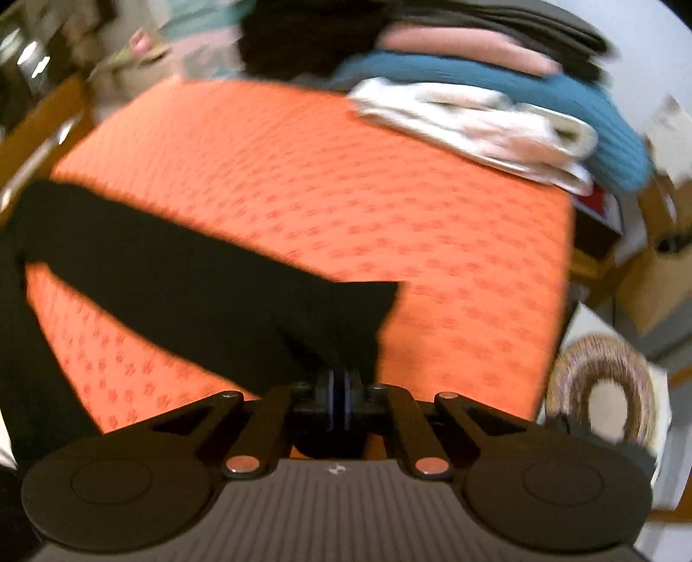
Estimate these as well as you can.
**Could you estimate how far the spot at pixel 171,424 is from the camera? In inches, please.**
2.9

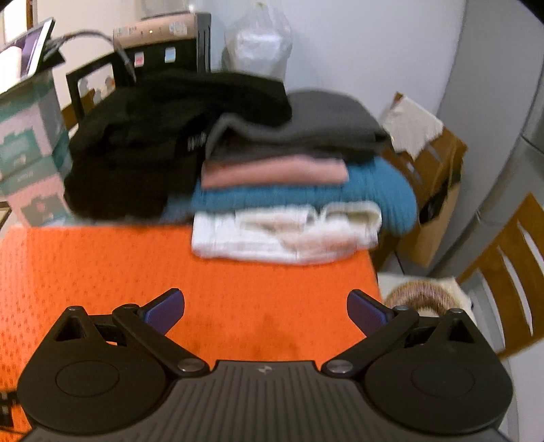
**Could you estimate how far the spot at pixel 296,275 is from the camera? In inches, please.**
15.1

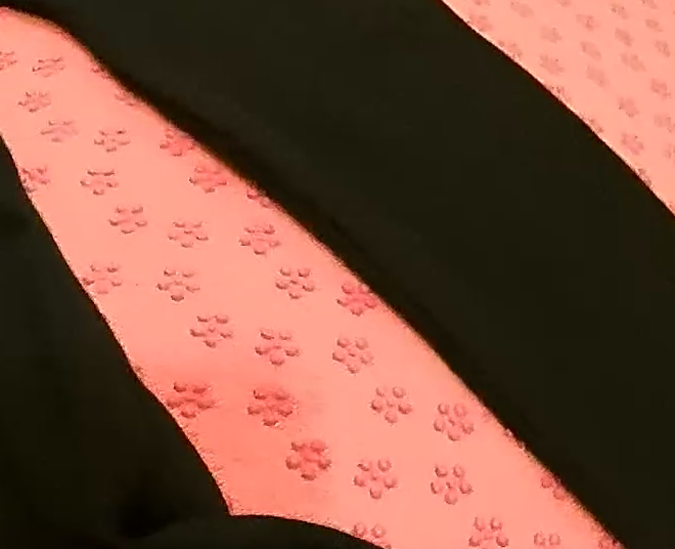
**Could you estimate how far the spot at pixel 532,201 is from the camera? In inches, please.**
10.8

